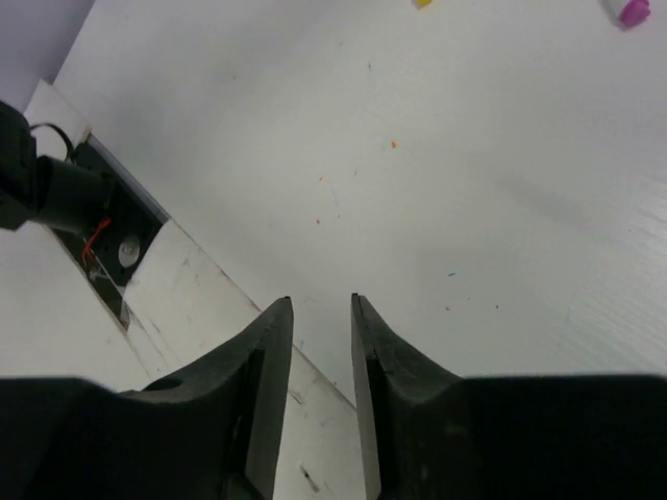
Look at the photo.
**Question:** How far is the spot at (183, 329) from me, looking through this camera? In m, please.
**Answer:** Roughly 0.320 meters.

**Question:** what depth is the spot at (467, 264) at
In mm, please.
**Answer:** Roughly 221 millimeters from the viewpoint.

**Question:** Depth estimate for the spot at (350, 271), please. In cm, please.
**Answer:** The camera is 25.6 centimeters from the spot at (350, 271).

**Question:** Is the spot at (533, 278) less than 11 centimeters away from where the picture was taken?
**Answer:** No

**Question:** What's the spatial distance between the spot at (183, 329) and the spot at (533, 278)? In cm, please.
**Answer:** 25.0 centimeters or so.

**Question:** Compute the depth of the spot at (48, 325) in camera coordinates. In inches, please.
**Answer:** It's about 16.9 inches away.

